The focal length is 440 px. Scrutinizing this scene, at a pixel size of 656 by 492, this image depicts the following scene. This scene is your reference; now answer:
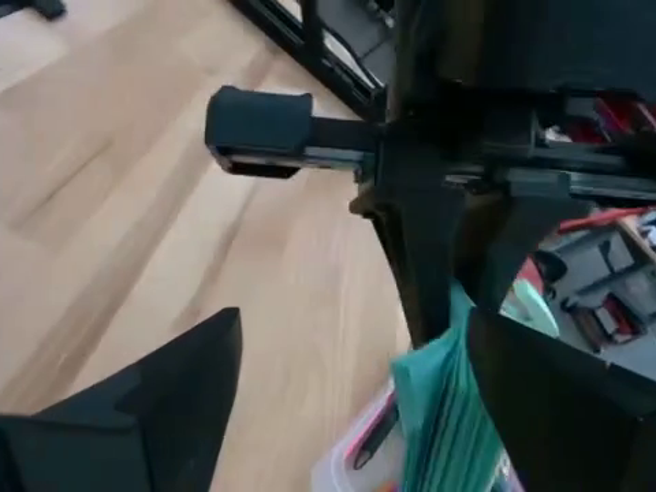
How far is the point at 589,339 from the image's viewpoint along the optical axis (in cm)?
344.0

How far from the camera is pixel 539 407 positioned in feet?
0.26

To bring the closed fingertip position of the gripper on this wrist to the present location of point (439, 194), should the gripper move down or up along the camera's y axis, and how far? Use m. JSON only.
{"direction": "up", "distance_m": 0.036}

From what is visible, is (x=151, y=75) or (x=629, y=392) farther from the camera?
(x=151, y=75)

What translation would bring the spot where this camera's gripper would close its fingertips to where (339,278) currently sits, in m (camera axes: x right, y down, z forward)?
(0.004, 0.011, 0.315)

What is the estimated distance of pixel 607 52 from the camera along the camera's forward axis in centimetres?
10.1

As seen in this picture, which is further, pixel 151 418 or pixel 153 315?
pixel 153 315

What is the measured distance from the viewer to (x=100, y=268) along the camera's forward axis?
26.9 cm

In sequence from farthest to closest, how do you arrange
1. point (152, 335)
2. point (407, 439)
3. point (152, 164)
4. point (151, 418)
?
point (152, 164) → point (152, 335) → point (407, 439) → point (151, 418)

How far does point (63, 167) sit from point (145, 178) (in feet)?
0.19

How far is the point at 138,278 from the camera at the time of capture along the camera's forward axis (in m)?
0.28

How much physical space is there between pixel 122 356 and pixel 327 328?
0.568 ft

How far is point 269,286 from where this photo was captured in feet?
1.17

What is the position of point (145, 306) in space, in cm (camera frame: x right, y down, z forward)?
(-11.6, 3.9, 27.6)

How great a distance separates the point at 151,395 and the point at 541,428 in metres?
0.07

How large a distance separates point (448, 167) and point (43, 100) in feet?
0.97

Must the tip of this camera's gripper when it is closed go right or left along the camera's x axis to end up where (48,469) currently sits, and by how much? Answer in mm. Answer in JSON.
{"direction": "left", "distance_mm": 32}

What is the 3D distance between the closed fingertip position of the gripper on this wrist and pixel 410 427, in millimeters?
43

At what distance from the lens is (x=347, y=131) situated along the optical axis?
0.507 feet

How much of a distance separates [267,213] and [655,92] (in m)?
0.33

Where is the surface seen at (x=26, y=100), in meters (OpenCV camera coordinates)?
(-0.208, -0.100, 0.295)

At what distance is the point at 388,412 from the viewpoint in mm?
354

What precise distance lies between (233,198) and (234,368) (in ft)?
0.98

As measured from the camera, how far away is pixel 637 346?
149.52 inches

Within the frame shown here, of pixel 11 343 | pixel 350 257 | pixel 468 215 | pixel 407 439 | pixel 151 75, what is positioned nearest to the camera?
pixel 407 439

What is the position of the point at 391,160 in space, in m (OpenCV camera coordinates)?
(0.021, -0.028, 0.146)

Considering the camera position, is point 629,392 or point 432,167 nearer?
point 629,392
